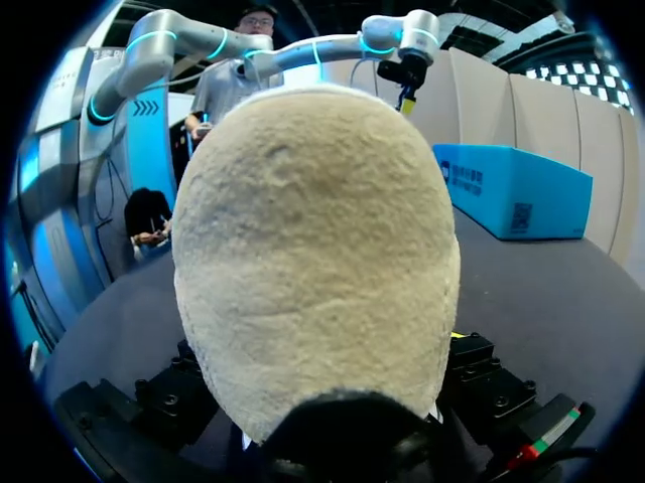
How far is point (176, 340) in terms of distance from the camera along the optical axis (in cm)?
13.3

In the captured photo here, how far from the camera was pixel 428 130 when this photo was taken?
1.409 m

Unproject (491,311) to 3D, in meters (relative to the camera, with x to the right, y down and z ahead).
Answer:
(0.132, 0.055, 0.141)

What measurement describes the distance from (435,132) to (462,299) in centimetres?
171.4

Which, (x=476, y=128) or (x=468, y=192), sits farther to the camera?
(x=476, y=128)

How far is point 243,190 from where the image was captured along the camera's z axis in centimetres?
4.1

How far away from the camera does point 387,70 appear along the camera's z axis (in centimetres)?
35.7

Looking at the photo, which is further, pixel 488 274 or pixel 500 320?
pixel 488 274

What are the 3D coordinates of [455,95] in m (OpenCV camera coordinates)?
(0.943, -1.219, 1.168)

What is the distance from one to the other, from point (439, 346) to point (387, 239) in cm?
3.5

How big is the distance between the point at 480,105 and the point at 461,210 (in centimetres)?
164.8

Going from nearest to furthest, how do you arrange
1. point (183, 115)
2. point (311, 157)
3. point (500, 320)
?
1. point (311, 157)
2. point (500, 320)
3. point (183, 115)

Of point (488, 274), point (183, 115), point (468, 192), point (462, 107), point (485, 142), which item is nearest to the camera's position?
point (488, 274)

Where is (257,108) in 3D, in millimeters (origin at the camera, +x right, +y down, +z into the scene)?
(-19, -34, 41)

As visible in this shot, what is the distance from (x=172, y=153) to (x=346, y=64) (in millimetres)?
2238

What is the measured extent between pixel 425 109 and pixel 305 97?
183.3 centimetres

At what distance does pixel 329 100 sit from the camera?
0.041 m

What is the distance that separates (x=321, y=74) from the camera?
1.455 metres

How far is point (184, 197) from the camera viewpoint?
4.6 cm

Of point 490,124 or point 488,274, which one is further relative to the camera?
point 490,124

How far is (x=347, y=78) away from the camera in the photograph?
1451 mm

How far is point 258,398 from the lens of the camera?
4.1cm

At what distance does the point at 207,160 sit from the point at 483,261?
0.887 feet
